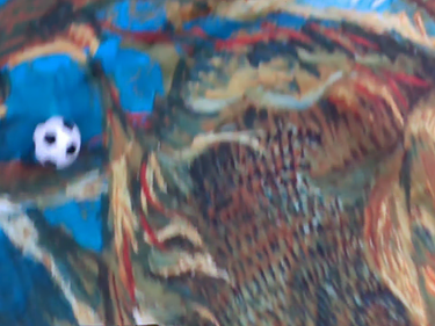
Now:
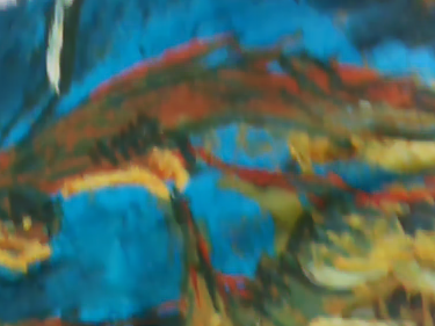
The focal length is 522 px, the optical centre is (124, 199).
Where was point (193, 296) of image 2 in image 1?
[111, 131]
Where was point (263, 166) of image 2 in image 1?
[149, 28]
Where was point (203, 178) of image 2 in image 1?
[108, 42]
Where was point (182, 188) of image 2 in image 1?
[94, 52]
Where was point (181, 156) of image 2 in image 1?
[91, 27]
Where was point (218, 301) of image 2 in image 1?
[129, 132]
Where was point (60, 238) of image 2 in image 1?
[12, 99]
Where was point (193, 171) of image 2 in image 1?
[101, 38]
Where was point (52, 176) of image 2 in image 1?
[0, 53]
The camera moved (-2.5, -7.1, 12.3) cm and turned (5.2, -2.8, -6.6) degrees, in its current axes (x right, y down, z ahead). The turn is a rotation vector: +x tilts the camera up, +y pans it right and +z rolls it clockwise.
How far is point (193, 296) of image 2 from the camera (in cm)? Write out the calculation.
Same point in image 1: (111, 131)
Lens distortion: small
Without the rotation = (111, 131) rotated by (-5.2, 2.8, 6.6) degrees = (142, 179)
Disparity in y = 179 - 296 = -117 px
Pixels from centre = 179 - 199 = -20 px
Depth = (focal length * move down - pixels from centre * move ahead) / disparity = (522 * (-7.1) - (-20) * 12.3) / (-117) = (-3706.2 - (-246)) / (-117) = -3460.2 / (-117) = 29.6 cm
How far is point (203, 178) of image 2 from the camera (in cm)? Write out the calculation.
Same point in image 1: (108, 42)
Lens distortion: small
Without the rotation = (108, 42) rotated by (-5.2, 2.8, 6.6) degrees = (149, 93)
Disparity in y = 93 - 178 = -85 px
Pixels from centre = 93 - 199 = -106 px
Depth = (focal length * move down - pixels from centre * move ahead) / disparity = (522 * (-7.1) - (-106) * 12.3) / (-85) = (-3706.2 - (-1303.8)) / (-85) = -2402.4 / (-85) = 28.3 cm
